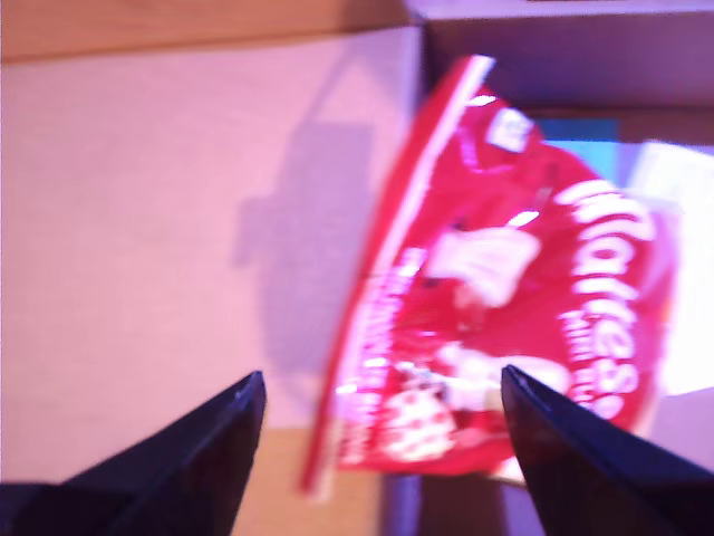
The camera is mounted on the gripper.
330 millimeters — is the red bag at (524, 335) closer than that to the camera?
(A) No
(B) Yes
B
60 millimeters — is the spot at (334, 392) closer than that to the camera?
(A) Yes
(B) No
B
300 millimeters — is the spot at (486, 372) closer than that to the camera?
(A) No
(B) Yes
B
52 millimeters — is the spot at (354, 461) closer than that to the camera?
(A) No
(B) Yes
A
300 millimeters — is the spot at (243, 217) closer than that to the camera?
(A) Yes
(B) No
A
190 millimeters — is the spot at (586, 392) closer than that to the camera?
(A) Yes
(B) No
A
